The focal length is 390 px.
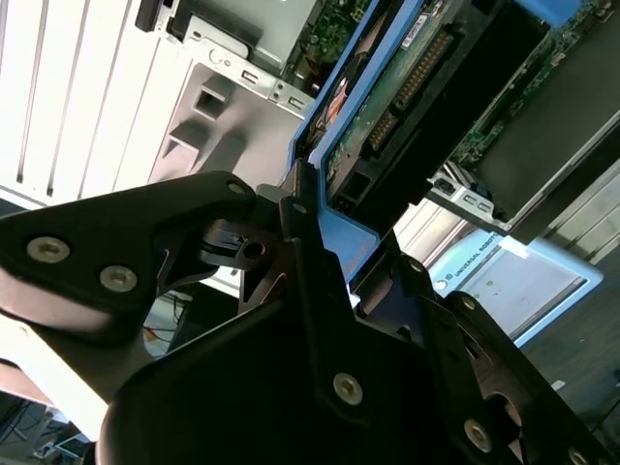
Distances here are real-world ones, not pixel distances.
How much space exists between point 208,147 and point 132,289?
43.1 cm

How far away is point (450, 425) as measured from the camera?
7.1 cm

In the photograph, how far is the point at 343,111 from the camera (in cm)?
16.0

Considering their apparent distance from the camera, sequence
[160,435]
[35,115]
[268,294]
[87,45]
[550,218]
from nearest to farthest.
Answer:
1. [160,435]
2. [268,294]
3. [550,218]
4. [87,45]
5. [35,115]

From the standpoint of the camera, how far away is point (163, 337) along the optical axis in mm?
1643

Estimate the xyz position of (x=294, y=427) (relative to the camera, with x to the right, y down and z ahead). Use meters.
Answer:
(-0.002, 0.033, 0.063)

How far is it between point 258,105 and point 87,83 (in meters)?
0.203

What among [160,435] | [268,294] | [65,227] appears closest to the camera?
[160,435]

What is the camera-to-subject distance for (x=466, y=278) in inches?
20.95

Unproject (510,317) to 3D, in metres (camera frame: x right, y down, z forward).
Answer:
(0.309, 0.135, 0.586)

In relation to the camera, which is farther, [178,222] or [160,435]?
[178,222]

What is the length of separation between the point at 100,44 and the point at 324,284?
0.464m

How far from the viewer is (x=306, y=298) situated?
0.082 meters

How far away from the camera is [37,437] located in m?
2.094

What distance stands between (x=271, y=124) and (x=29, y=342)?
41.8 centimetres

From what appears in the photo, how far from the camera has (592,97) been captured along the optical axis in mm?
319

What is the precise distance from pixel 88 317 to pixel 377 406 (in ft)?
0.172

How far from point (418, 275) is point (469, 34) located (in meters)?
0.075

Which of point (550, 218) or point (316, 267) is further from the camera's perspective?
point (550, 218)

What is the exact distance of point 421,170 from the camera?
0.132m

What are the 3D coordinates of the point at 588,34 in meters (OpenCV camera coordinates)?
(0.281, -0.196, 0.381)

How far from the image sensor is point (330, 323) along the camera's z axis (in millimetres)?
79

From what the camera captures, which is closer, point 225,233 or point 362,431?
point 362,431
